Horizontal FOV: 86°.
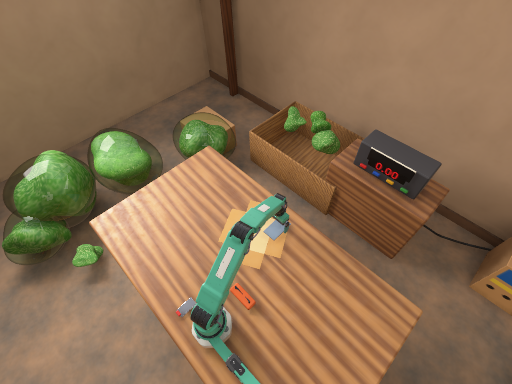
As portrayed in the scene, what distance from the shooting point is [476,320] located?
188.1 cm

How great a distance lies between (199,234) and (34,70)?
2.243 metres

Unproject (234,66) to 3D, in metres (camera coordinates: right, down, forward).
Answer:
(-0.250, -1.460, 3.220)

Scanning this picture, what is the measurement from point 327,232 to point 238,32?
2253 millimetres

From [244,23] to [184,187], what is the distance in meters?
2.016

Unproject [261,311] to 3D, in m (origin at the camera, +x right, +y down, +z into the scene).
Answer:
(0.025, 0.544, 1.259)

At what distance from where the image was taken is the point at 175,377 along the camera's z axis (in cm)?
171.6

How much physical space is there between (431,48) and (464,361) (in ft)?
6.512

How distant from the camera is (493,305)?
1.937 metres

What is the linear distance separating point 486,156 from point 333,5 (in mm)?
1519

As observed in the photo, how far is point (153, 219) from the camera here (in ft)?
5.139

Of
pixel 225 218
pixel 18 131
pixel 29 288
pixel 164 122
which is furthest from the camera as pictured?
pixel 164 122

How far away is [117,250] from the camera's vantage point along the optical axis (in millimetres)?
1455

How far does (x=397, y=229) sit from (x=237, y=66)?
250.5 centimetres

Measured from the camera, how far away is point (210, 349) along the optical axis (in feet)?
3.843

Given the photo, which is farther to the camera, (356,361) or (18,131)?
(18,131)

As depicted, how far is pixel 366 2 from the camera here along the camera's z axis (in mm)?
1872

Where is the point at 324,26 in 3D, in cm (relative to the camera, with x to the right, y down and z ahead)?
(54.2, -130.9, 218.8)

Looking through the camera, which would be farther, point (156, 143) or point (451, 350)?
point (156, 143)

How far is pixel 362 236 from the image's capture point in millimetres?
2237

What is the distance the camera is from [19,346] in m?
1.834

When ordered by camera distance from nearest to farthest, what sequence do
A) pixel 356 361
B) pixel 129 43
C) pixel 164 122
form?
pixel 356 361 < pixel 129 43 < pixel 164 122

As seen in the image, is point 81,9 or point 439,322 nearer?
point 439,322
